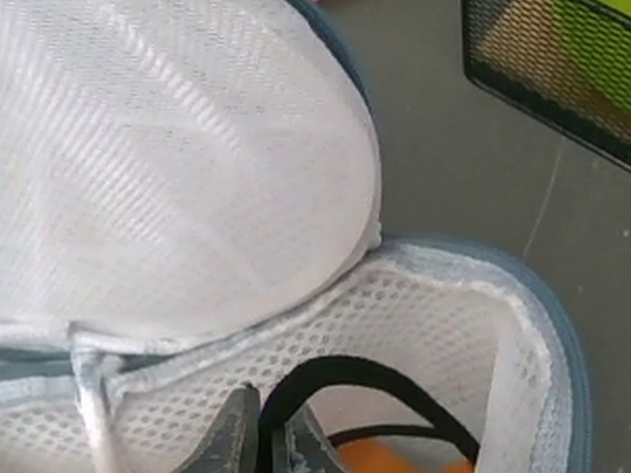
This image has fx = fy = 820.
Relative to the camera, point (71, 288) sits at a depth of 19.4 cm.
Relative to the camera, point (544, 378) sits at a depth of 17.4 cm.
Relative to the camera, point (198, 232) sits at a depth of 17.8 cm.
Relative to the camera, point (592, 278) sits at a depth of 32.8 cm.
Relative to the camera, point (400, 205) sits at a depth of 35.3 cm.
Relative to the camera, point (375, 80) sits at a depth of 37.4 cm.
